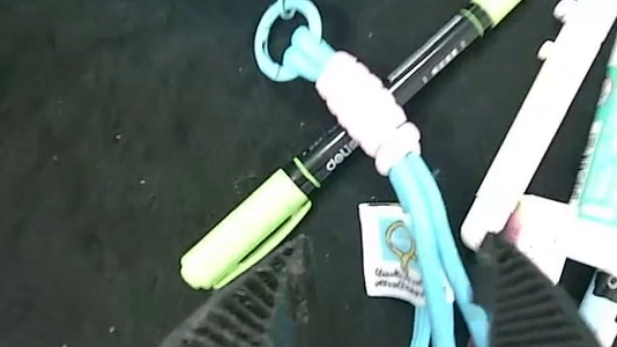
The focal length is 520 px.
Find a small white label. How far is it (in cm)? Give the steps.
Location: (388, 243)
Edge pixels: (387, 204), (395, 297)
Span in the image = √((395 - 387)² + (297 - 204)²) = 93 px
Physical span ≈ 3.0 cm
Depth = focal length · physical span / span in the image = 520 · 3.0 / 93 = 16.8 cm
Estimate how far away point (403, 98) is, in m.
0.155
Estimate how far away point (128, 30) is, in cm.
15.1
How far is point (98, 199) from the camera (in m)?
0.154
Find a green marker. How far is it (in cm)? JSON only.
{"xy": [267, 215], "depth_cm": 15.0}
